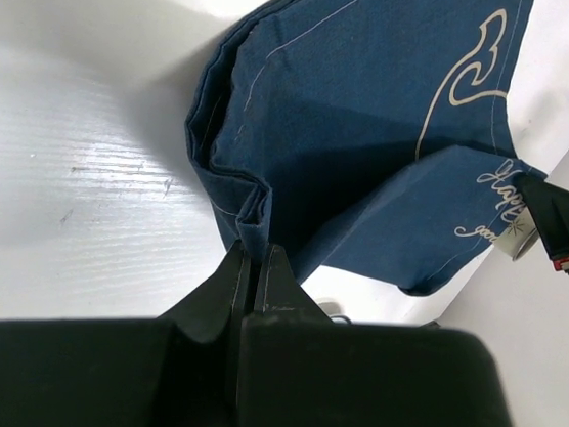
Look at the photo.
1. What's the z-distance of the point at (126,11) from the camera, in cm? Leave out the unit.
14.4
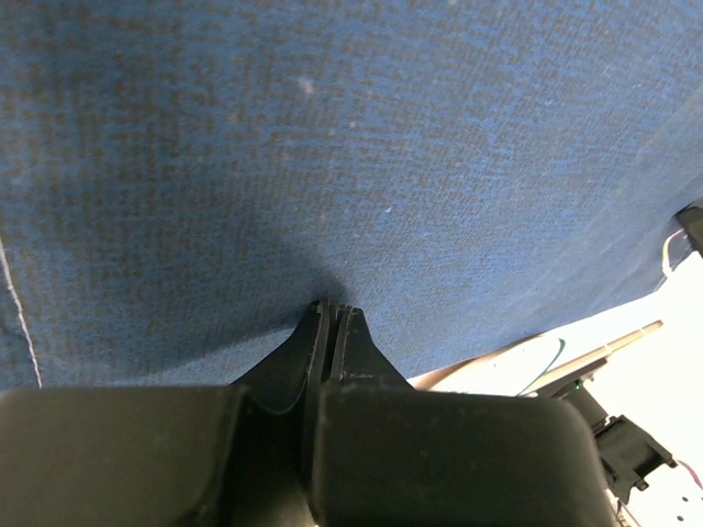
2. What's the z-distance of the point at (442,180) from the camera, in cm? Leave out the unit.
12.7
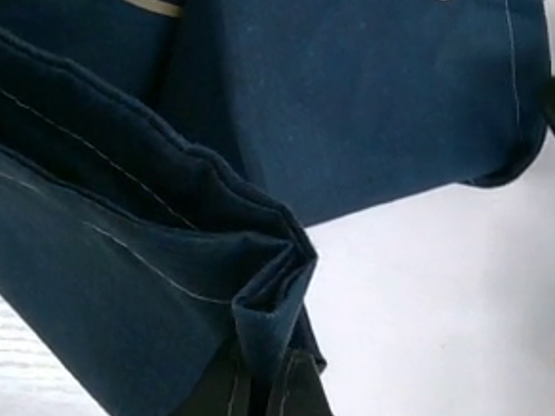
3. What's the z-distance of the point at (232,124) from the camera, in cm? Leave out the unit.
31.7
